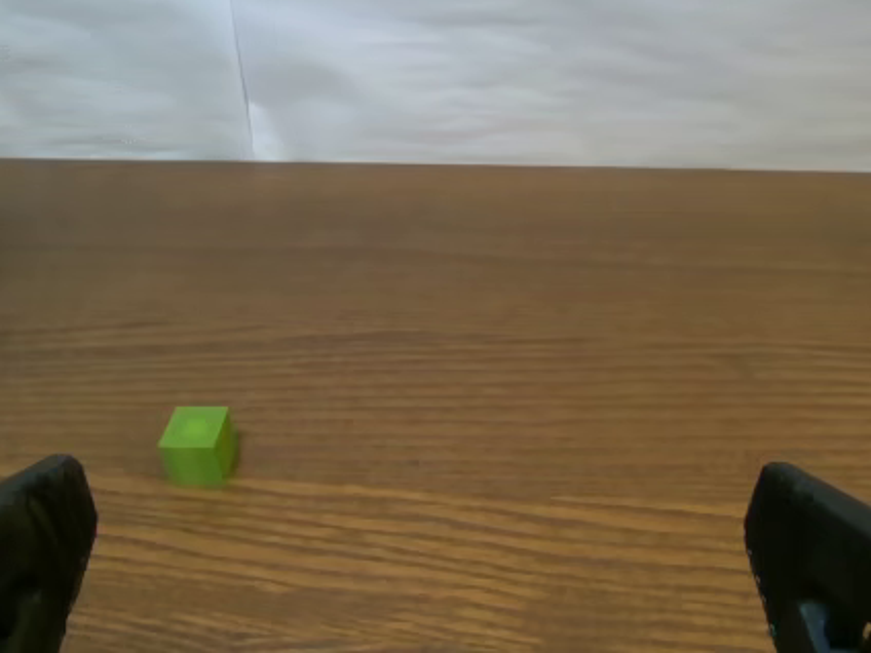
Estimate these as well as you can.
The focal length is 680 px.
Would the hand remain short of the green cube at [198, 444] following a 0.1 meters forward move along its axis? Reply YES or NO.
YES.
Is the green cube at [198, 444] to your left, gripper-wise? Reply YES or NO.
YES.
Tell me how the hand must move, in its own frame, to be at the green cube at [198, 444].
0.102 meters left, 0.133 meters down, 0.161 meters forward.
